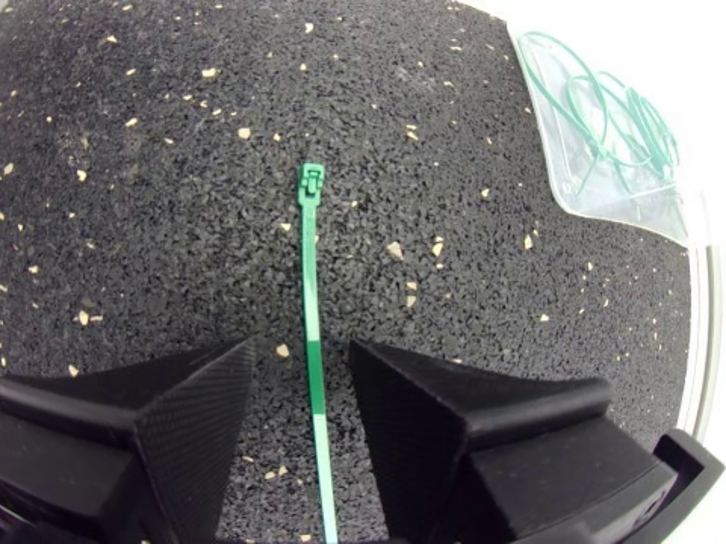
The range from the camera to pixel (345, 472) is 4.5 inches.
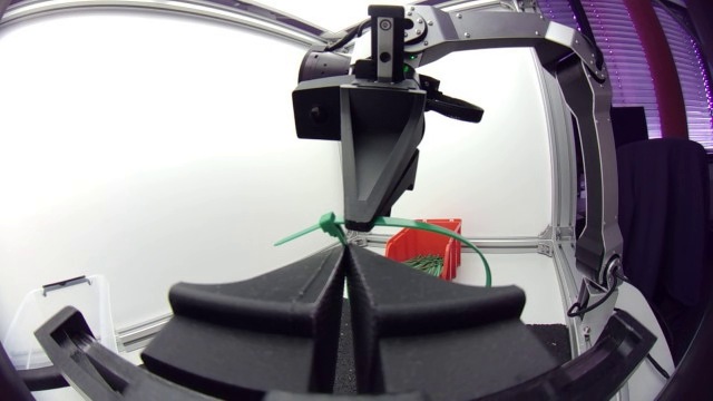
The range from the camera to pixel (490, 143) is 25.7 inches.
